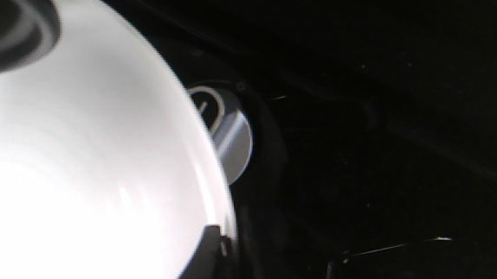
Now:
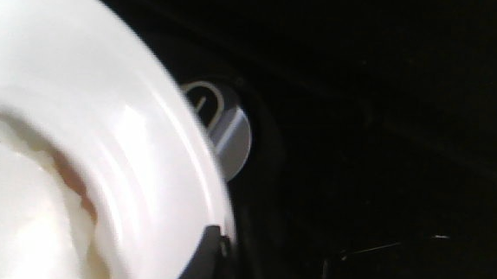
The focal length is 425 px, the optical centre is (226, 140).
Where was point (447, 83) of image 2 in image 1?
[446, 86]
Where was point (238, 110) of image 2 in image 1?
[239, 114]
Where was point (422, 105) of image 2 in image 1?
[422, 108]
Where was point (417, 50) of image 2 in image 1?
[416, 54]
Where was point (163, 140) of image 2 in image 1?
[164, 144]
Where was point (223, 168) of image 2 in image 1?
[224, 169]
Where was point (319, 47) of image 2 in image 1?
[318, 52]
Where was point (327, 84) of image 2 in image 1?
[327, 88]
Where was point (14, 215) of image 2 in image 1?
[18, 220]
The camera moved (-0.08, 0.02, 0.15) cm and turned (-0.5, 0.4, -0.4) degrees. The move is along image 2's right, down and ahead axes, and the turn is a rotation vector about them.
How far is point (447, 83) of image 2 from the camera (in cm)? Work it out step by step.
In image 1: (446, 86)
Lens distortion: small
Without the rotation = (446, 86) rotated by (0.5, -0.4, 0.4) degrees = (443, 84)
Disparity in x = 443 - 447 = -4 px, too small to triangulate
Depth by eye ≈ 15.9 cm
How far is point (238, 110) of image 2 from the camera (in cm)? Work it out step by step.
In image 1: (239, 114)
Lens distortion: small
Without the rotation = (239, 114) rotated by (0.5, -0.4, 0.4) degrees = (236, 110)
Disparity in x = 236 - 238 = -2 px, too small to triangulate
Depth by eye ≈ 15.6 cm
